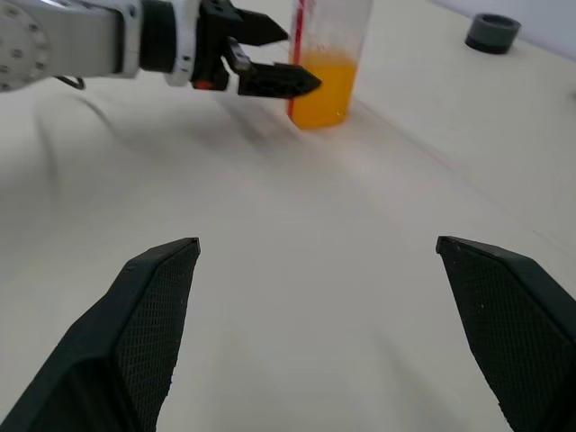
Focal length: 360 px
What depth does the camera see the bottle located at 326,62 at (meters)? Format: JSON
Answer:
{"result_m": 0.304}
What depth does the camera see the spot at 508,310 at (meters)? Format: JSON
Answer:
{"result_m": 0.072}
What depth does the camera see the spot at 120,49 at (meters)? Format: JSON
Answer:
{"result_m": 0.257}
